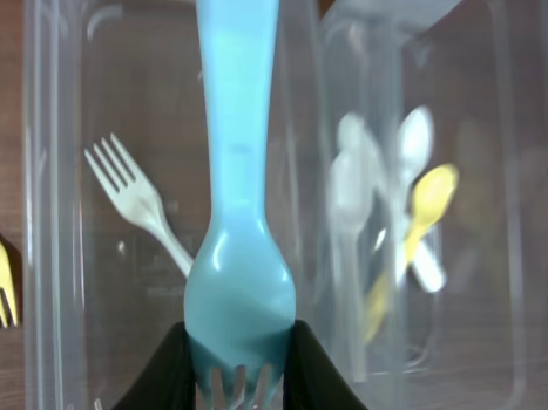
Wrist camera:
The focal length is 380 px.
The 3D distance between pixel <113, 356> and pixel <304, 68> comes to 0.249 metres.
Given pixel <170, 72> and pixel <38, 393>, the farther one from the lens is pixel <170, 72>.
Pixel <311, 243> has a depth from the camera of 0.283 metres.
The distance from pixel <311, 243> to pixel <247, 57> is 0.211 metres.
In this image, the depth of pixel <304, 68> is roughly 0.303 metres.
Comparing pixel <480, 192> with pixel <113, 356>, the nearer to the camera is pixel <113, 356>.
